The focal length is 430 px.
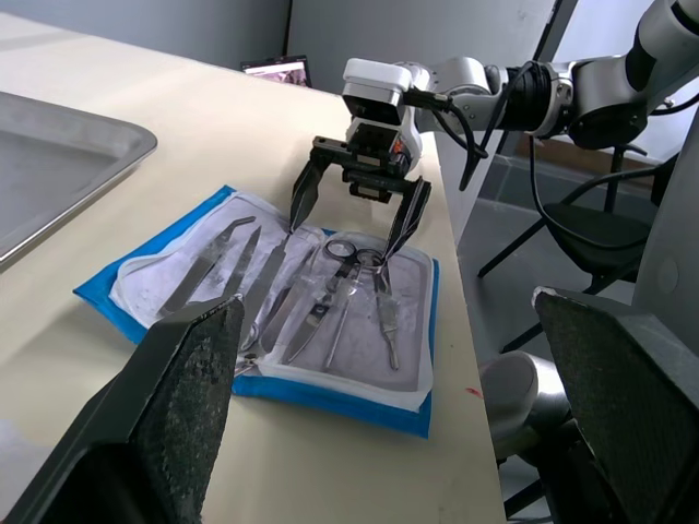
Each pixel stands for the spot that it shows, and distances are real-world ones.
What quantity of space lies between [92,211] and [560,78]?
39.7 cm

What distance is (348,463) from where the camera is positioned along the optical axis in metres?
0.185

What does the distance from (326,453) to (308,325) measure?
7.6cm

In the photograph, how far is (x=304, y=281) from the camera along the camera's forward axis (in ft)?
0.911

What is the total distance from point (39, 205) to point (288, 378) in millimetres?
224

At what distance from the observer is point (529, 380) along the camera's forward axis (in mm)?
393

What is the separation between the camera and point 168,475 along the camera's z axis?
0.204 feet

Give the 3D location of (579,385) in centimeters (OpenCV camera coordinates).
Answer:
(4.5, 2.4, 8.4)

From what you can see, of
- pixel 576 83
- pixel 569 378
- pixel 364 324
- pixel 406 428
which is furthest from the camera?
pixel 576 83

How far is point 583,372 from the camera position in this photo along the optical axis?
0.082 metres

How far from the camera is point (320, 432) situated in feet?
0.636

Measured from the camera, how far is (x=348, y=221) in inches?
14.21

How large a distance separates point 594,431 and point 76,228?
307mm

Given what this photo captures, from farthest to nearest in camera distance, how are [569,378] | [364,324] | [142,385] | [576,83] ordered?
[576,83]
[364,324]
[569,378]
[142,385]

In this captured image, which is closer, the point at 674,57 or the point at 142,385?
the point at 142,385

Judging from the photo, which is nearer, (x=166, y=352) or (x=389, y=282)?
(x=166, y=352)

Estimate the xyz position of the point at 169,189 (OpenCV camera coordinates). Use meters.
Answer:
(-0.145, -0.058, 0.345)

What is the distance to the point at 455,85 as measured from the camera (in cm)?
37.9

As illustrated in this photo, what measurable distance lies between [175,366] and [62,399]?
0.515ft

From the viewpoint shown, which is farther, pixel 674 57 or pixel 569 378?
pixel 674 57

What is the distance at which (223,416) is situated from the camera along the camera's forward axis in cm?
8.6

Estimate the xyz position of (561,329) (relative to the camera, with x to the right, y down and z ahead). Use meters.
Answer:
(0.044, 0.014, 0.089)

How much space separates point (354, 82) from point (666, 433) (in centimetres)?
27.8
